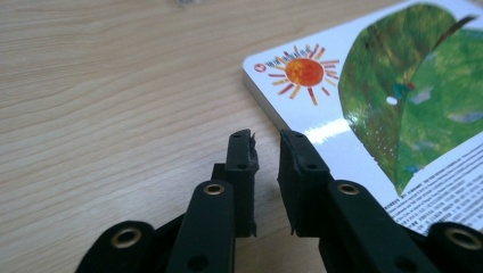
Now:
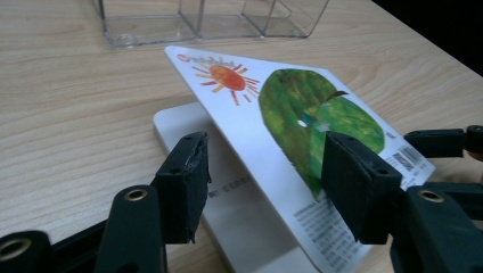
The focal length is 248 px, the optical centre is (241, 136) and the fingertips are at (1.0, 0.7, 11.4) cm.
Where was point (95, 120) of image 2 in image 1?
[174, 77]
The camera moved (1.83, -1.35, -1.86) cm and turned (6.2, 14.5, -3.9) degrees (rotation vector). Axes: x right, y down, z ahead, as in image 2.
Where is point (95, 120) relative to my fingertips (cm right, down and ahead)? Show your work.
In image 1: (174, 77)
Lens distortion: small
Without the rotation = (174, 77) rotated by (-6.2, -14.5, 3.9) degrees = (106, 93)
Shift in y = 93 - 120 = -27 px
Pixels from centre = 93 - 136 = -43 px
Depth = (focal length · move down - pixels from centre · move ahead) / shift = (248 · (-1.35) - (-43) · (-1.86)) / (-27) = (-334.8 - 79.98) / (-27) = -414.78 / (-27) = 15.4 cm
Right of the camera ≈ -9.2 cm
Down from the camera ≈ -1.1 cm
From the fingertips = (right, down, depth) - fingertips = (-9.2, -1.1, 15.4) - (1.0, 0.7, 11.4) = (-10.2, -1.8, 4.0) cm
If I closed now, would that point be between the fingertips? no
